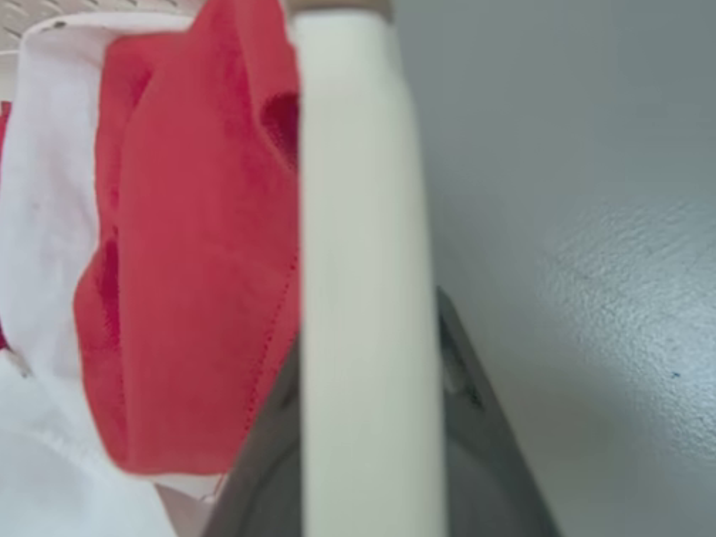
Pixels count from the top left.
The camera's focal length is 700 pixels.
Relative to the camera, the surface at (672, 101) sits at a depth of 21.5 cm.
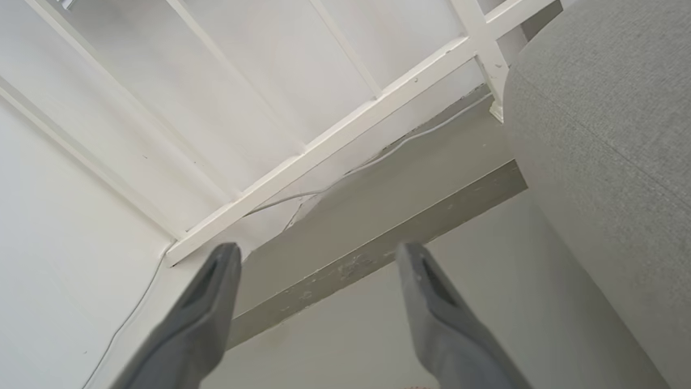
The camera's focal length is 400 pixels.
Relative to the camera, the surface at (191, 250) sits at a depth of 95.3 cm.
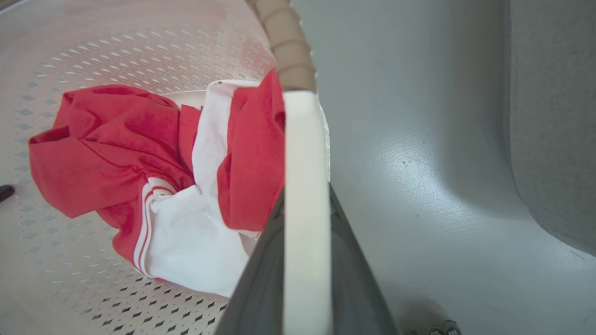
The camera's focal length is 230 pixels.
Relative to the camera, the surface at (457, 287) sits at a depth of 31.6 cm.
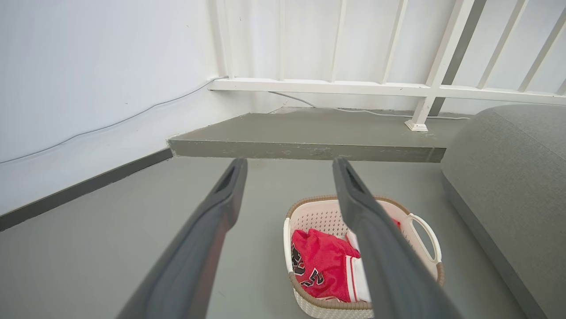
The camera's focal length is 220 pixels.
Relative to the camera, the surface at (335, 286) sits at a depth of 42.1 cm.
